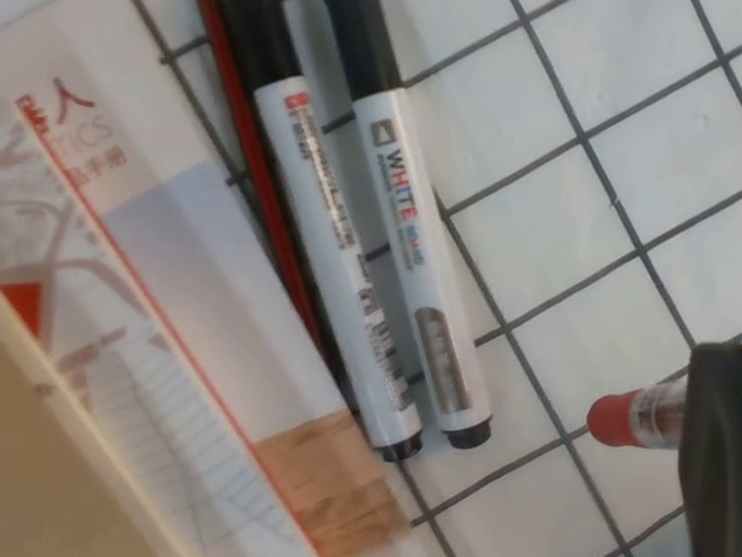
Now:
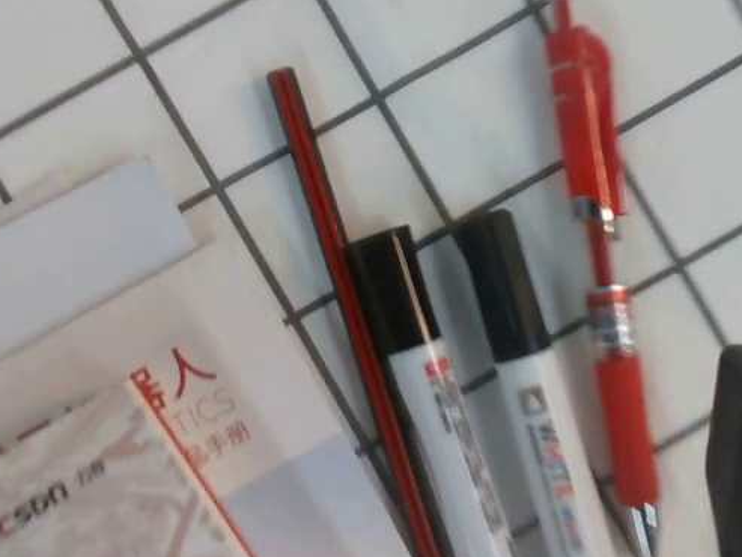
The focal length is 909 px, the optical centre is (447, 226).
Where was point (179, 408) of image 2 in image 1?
[61, 133]
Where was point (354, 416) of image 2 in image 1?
[225, 150]
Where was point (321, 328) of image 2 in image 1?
[195, 68]
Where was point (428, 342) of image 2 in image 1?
[288, 77]
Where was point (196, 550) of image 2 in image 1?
[72, 251]
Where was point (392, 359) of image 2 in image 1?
[256, 93]
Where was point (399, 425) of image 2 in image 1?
[265, 155]
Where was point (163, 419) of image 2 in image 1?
[46, 141]
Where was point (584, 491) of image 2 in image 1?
[428, 214]
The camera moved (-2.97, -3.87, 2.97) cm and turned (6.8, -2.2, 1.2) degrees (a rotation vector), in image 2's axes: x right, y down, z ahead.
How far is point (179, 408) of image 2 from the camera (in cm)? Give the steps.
Same point in image 1: (61, 133)
Lens distortion: small
Corrected for the turn = (61, 133) rotated by (-6.8, 2.2, -1.2) degrees = (103, 249)
Shift in y = 249 - 408 = -159 px
Pixels from centre = 249 - 226 = 23 px
Depth = (focal length × move down - pixels from centre × move ahead) / shift = (909 × (-3.87) - 23 × 2.97) / (-159) = (-3517.83 - 68.31) / (-159) = -3586.14 / (-159) = 22.6 cm
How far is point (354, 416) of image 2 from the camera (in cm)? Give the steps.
Same point in image 1: (225, 150)
Lens distortion: small
Corrected for the turn = (225, 150) rotated by (-6.8, 2.2, -1.2) degrees = (262, 263)
Shift in y = 263 - 416 = -153 px
Pixels from centre = 263 - 226 = 37 px
Depth = (focal length × move down - pixels from centre × move ahead) / shift = (909 × (-3.87) - 37 × 2.97) / (-153) = (-3517.83 - 109.89) / (-153) = -3627.72 / (-153) = 23.7 cm
